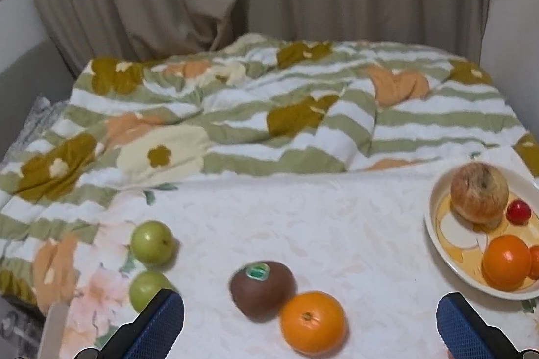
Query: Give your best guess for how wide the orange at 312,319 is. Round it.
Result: Maybe 6 cm.
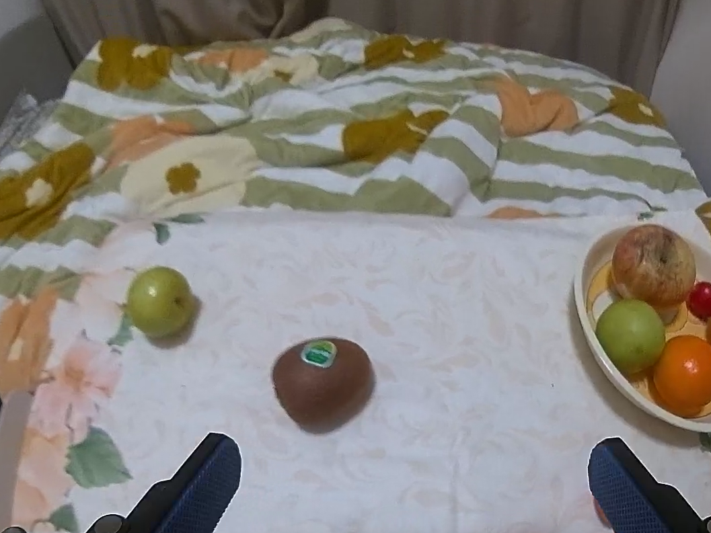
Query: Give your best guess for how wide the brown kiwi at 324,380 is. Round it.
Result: Maybe 6 cm.
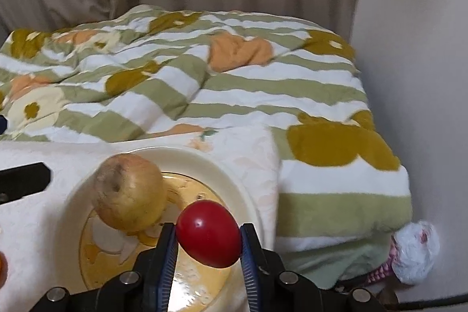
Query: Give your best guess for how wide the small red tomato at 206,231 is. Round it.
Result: Maybe 3 cm.
